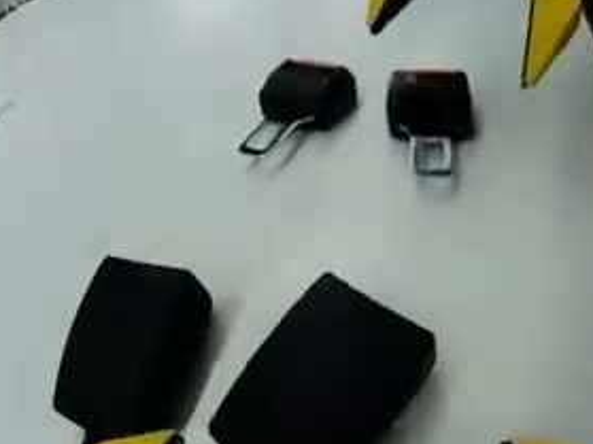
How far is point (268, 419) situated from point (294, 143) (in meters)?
0.17

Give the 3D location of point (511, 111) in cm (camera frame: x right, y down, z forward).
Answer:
(13.8, -7.2, 26.2)

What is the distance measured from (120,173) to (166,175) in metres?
0.04

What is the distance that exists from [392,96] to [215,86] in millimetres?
151

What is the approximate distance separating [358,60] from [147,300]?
0.24m

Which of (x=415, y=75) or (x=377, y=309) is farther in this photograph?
(x=415, y=75)

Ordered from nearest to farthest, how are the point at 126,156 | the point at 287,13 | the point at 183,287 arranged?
the point at 183,287 → the point at 126,156 → the point at 287,13

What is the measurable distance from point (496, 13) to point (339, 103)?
21.5cm

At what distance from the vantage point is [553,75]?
28.3 cm

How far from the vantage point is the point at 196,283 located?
0.19 metres

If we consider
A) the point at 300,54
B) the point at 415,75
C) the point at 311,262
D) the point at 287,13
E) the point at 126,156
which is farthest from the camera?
the point at 287,13

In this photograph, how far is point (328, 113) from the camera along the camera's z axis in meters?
0.27

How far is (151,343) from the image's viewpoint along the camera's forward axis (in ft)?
0.55

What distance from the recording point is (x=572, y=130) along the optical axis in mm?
242

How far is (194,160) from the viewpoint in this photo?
28.0 cm

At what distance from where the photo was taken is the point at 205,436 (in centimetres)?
16.7

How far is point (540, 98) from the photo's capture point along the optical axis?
267mm

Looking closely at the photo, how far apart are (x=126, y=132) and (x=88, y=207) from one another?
2.95 inches

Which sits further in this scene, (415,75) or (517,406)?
(415,75)

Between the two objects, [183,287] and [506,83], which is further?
[506,83]

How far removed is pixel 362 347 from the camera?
5.92 inches

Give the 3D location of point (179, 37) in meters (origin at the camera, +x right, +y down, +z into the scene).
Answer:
(-0.122, -0.188, 0.423)

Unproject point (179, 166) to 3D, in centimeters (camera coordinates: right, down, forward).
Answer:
(-7.5, -3.5, 27.8)
